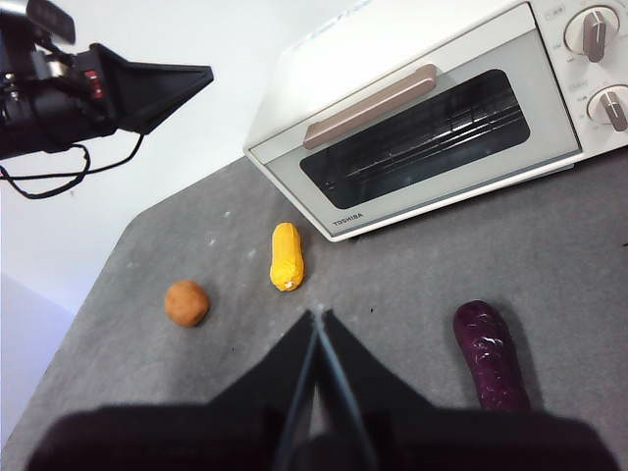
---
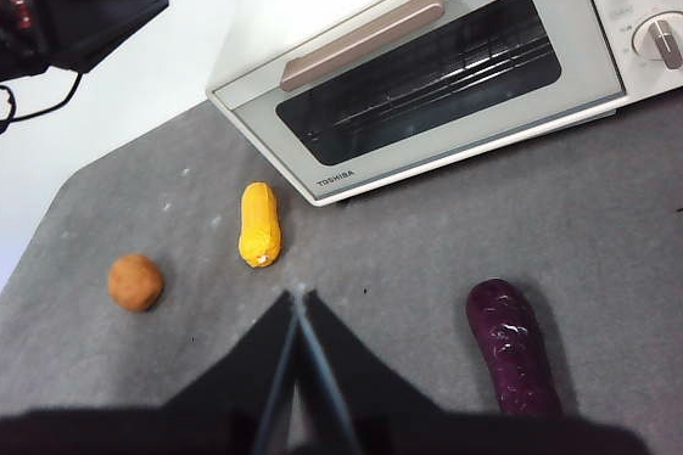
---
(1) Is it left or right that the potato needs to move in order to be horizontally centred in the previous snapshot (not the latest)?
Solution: right
